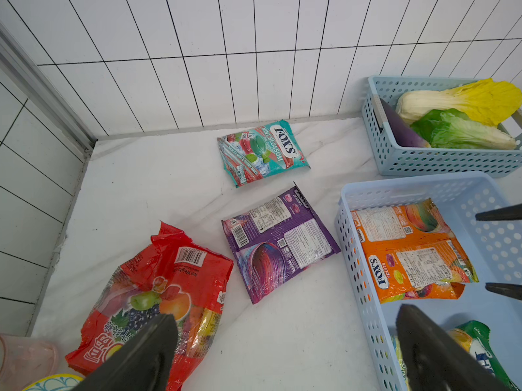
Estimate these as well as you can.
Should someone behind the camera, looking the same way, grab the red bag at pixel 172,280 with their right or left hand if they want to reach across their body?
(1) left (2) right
2
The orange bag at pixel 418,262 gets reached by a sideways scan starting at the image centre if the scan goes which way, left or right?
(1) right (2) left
1
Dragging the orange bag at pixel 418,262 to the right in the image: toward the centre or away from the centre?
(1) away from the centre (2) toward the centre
1
